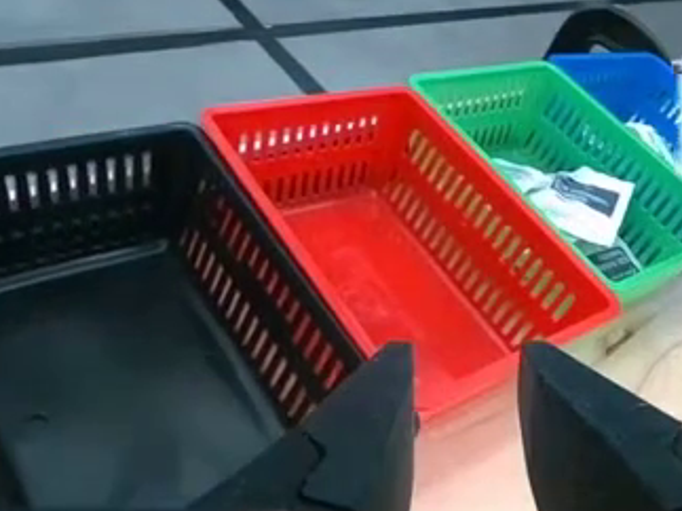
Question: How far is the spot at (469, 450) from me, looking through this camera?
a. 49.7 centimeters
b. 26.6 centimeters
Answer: b

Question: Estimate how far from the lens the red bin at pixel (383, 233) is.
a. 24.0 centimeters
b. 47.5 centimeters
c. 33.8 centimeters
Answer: c

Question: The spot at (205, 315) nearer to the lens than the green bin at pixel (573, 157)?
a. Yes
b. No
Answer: a

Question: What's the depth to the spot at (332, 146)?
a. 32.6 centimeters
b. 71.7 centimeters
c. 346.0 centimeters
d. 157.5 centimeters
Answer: a

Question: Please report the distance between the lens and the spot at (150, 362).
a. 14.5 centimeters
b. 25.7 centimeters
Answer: b

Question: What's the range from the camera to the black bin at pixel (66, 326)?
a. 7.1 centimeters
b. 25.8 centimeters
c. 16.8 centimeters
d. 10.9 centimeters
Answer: b

